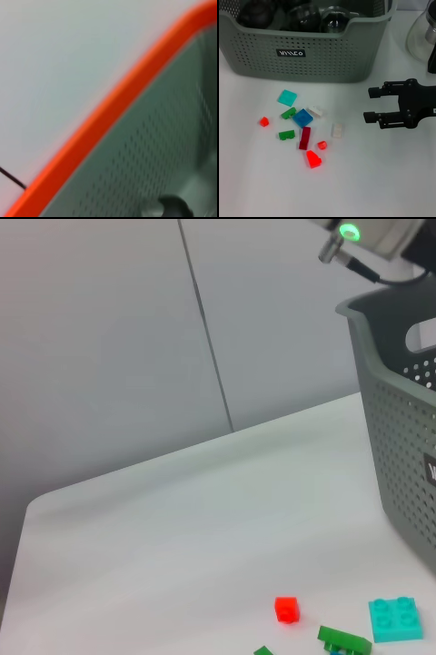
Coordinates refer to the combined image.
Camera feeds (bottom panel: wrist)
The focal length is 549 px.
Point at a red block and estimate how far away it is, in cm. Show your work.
Location: (286, 609)
Endpoints: (276, 611), (299, 611)
Apparent span = 299 − 276 = 23 px
Actual span ≈ 1.7 cm
Depth = focal length × actual span ÷ apparent span = 549 × 1.7 ÷ 23 = 40.6 cm
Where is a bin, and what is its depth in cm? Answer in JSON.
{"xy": [432, 419], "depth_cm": 33.8}
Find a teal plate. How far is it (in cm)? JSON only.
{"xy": [394, 619], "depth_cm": 37.7}
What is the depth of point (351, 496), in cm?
55.2
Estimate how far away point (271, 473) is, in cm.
64.3
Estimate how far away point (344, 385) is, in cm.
83.5
